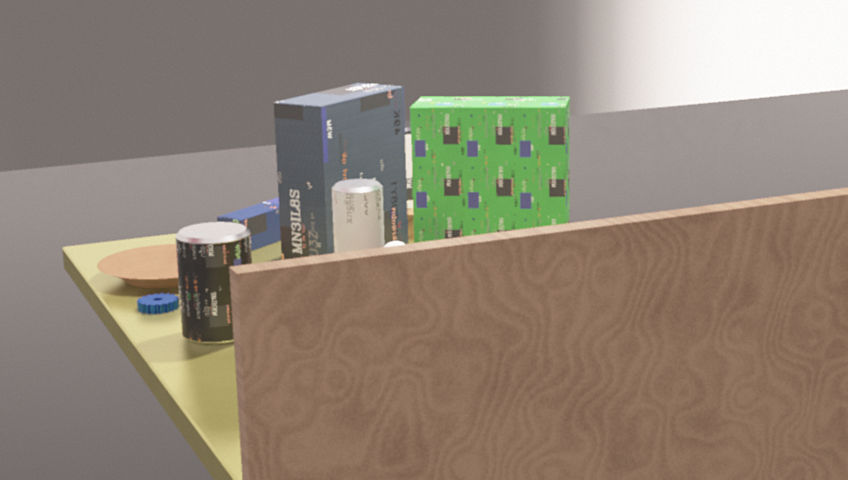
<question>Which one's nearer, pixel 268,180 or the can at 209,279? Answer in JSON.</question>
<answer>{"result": "can at 209,279"}</answer>
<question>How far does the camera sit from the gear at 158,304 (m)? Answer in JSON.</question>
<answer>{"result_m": 1.58}</answer>
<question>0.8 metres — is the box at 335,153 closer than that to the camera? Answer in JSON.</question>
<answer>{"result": false}</answer>
